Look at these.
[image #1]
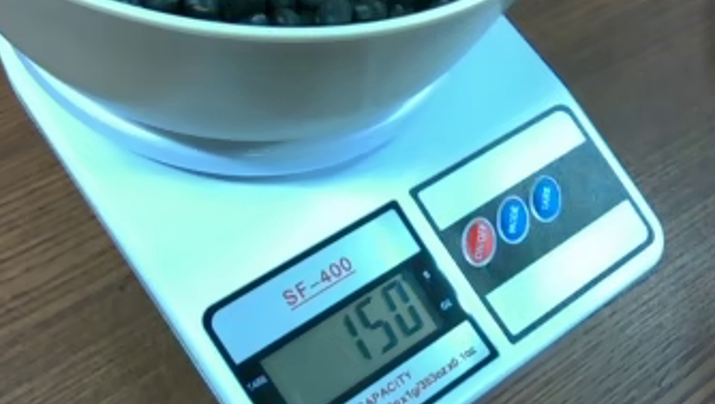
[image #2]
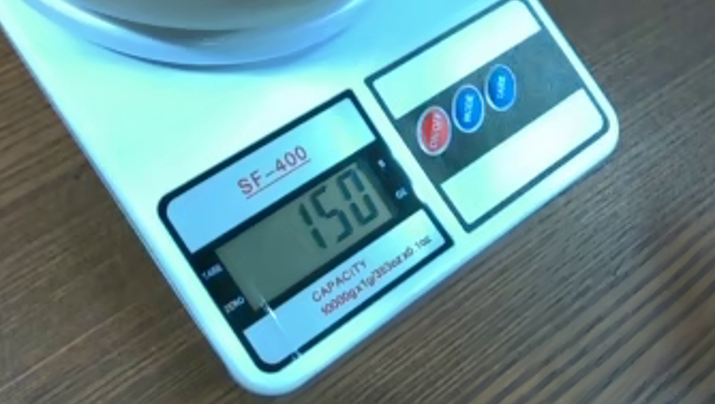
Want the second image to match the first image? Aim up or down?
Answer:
up
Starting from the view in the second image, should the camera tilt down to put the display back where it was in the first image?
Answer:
no
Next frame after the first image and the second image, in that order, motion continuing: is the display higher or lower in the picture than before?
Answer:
higher
